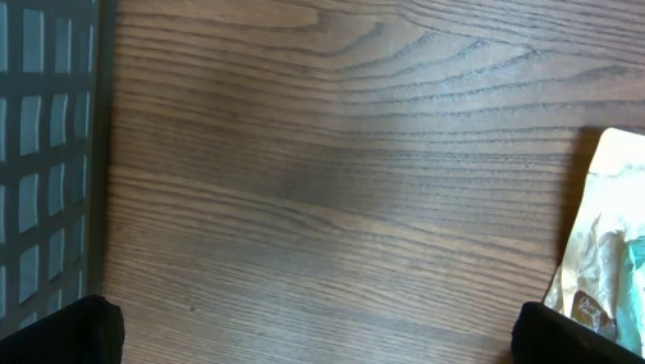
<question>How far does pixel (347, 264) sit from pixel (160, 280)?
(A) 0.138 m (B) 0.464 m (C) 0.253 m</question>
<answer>(A) 0.138 m</answer>
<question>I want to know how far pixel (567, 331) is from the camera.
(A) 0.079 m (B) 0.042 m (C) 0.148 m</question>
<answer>(A) 0.079 m</answer>
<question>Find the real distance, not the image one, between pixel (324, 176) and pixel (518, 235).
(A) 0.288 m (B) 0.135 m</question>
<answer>(B) 0.135 m</answer>
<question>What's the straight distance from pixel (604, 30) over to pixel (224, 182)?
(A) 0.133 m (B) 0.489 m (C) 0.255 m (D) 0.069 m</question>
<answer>(C) 0.255 m</answer>
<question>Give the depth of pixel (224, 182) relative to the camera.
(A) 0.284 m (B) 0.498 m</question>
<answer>(A) 0.284 m</answer>
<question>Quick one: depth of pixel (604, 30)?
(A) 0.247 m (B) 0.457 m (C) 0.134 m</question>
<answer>(A) 0.247 m</answer>
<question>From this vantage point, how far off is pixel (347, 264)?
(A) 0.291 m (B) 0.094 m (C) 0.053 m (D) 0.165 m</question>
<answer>(A) 0.291 m</answer>
